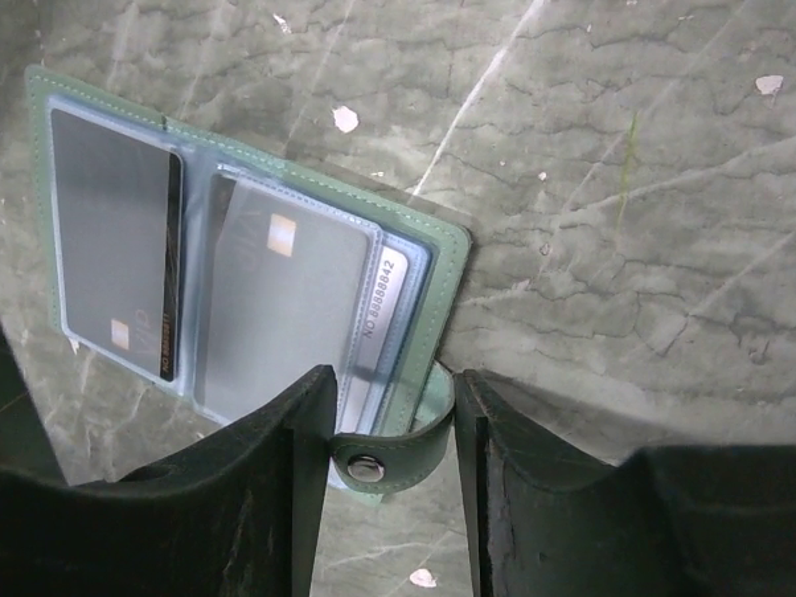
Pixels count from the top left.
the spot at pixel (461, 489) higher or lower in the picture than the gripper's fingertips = lower
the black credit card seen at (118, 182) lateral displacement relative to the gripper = 0.10 metres to the left
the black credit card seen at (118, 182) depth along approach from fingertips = 0.06 metres
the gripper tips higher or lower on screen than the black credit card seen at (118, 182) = lower
